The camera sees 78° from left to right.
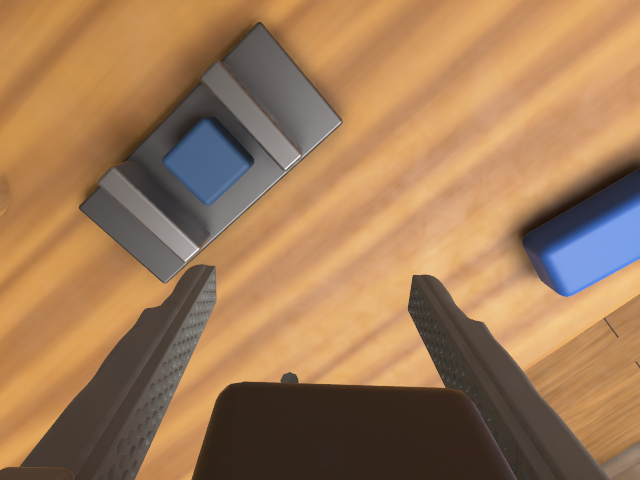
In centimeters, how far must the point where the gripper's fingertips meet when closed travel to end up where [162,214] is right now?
18.8

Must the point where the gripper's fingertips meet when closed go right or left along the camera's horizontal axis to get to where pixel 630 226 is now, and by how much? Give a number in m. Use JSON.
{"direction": "right", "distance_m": 0.264}

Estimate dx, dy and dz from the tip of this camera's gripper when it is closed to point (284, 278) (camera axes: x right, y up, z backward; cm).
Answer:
(-3.2, -1.8, -22.3)

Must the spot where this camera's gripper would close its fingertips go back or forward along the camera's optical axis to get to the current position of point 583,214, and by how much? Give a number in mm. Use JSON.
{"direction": "forward", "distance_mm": 182}

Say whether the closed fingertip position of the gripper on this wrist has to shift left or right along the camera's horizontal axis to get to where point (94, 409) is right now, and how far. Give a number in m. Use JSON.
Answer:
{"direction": "left", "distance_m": 0.045}

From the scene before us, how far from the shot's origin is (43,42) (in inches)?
12.51

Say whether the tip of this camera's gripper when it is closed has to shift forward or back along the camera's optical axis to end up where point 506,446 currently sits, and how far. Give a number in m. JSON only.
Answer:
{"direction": "back", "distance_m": 0.081}

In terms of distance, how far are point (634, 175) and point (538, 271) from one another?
11.5 cm

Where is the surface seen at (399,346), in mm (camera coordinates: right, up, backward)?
(84, -112, -419)

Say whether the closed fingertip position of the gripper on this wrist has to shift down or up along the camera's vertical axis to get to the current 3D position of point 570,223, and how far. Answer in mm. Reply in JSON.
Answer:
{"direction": "up", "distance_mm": 35}

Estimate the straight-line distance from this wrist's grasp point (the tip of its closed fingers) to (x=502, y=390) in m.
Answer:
0.086

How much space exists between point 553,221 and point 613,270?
0.063 metres

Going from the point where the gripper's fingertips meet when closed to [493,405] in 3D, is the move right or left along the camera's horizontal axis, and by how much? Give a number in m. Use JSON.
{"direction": "right", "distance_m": 0.043}

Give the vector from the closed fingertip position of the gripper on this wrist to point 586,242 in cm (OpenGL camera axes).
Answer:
(22.9, 1.8, -17.1)

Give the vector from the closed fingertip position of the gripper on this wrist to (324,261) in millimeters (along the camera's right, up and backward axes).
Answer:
(7, -1, -218)

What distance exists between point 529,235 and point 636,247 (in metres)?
0.082

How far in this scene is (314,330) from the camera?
16.14 inches

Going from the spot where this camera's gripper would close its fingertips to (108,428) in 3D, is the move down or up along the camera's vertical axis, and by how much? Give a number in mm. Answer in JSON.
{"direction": "down", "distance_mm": 18}

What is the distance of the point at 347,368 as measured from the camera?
0.426m

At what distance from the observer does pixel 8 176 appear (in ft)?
1.150
